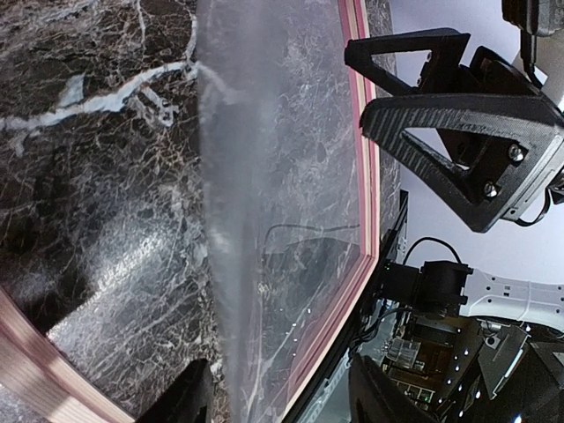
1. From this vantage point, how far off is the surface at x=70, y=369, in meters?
0.090 m
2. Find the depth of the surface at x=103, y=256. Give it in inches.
4.1 in
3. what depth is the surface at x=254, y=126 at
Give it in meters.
0.165 m
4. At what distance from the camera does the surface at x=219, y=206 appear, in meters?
0.154 m
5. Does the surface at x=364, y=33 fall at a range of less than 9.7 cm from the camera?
no
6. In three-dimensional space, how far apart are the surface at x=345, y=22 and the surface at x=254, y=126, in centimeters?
15.9 cm
